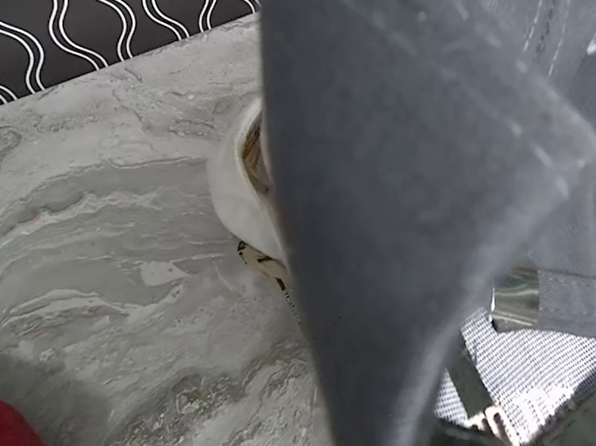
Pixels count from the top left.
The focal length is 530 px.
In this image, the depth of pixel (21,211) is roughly 51.8 cm.
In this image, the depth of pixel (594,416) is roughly 13.9 cm.
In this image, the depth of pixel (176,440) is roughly 40.7 cm.
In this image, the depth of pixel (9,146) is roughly 55.2 cm.
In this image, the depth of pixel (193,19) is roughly 59.4 cm.
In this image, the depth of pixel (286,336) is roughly 42.9 cm.
